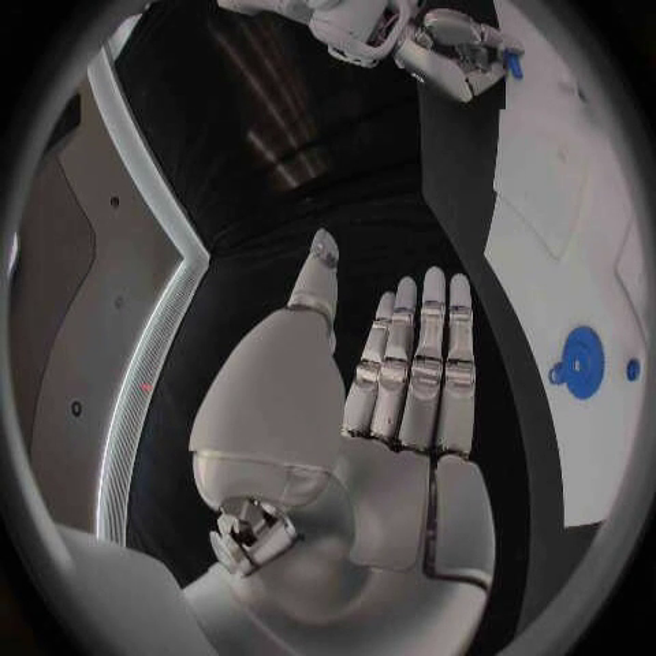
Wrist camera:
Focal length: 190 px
**pixel (275, 233) vs pixel (343, 279), which is further away**
pixel (275, 233)

**pixel (192, 401) vs pixel (380, 197), which is further away**
pixel (380, 197)

**pixel (361, 197) vs pixel (402, 235), which is further away**
pixel (361, 197)

**If I drew a straight line from pixel (361, 197) to pixel (192, 401), how long would it be? [inches] No need to be exact.**
57

**Tell me the distance from the viewpoint to pixel (354, 205). [inches] No need to be exact.**
47

**How far apart, point to point, are pixel (275, 233) and pixel (343, 279)? [inches] No need to be exact.**
30

